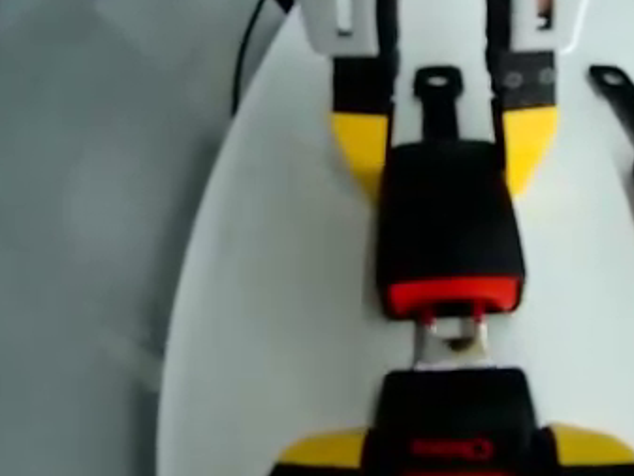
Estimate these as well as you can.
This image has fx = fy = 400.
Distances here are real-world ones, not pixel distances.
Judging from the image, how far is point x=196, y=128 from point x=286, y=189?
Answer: 3.7in
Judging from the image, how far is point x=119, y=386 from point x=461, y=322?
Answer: 6.2in
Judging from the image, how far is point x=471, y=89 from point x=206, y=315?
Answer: 7.1in
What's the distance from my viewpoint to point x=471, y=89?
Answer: 7.9in
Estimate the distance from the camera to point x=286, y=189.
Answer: 7.7in
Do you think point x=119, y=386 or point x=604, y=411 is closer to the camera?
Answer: Point x=604, y=411
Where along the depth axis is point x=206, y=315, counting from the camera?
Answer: 6.7in
